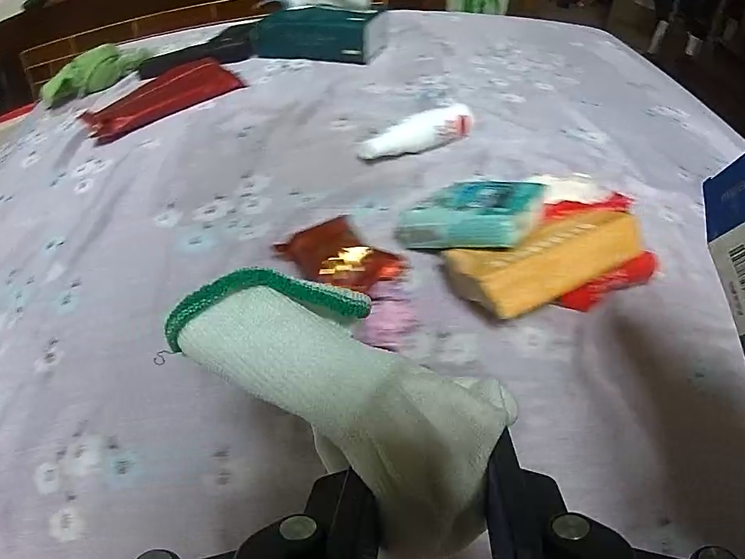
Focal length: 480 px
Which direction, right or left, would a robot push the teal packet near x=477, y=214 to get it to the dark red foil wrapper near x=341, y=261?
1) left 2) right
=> 1
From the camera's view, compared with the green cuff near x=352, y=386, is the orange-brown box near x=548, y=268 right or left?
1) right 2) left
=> 1
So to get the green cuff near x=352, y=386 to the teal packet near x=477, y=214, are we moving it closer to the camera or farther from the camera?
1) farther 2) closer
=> 1
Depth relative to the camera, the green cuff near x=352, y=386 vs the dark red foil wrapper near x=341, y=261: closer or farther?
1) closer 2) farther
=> 1
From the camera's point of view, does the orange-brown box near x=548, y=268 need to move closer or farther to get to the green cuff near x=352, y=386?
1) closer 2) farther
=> 1
